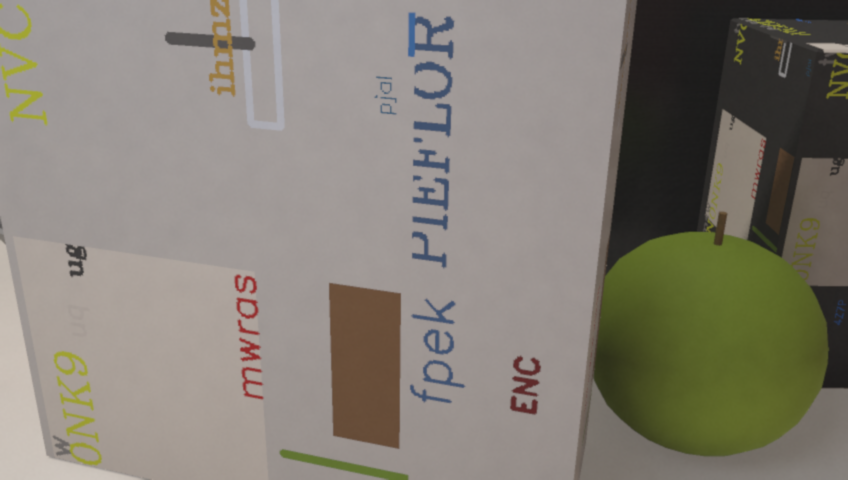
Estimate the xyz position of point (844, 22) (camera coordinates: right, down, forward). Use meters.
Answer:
(0.162, -0.084, 0.312)

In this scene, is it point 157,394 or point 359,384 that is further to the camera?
point 157,394

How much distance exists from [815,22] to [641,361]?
16.6 centimetres

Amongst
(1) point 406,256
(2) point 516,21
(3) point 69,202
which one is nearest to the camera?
(2) point 516,21

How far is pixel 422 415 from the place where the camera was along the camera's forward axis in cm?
20.5

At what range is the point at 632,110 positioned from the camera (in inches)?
13.37

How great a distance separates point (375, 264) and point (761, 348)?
0.112m

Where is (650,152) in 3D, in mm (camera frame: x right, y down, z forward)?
(97, -37, 346)

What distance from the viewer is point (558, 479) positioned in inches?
7.91

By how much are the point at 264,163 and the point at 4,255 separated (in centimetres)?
26.2

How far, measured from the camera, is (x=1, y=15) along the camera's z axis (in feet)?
0.647

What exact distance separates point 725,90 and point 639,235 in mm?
73

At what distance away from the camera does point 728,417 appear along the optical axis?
22.8 cm

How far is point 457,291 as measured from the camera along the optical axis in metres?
0.190

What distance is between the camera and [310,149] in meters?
0.187

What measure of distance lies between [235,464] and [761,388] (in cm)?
14.9

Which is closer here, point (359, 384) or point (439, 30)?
point (439, 30)

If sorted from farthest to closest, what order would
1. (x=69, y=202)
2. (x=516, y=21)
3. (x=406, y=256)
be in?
(x=69, y=202), (x=406, y=256), (x=516, y=21)

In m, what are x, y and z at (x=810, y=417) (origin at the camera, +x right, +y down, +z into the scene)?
(0.133, 0.061, 0.280)

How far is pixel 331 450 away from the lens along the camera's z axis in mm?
218

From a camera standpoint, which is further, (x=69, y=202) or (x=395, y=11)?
(x=69, y=202)

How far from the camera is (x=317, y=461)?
0.221 m

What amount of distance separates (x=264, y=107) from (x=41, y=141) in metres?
0.065
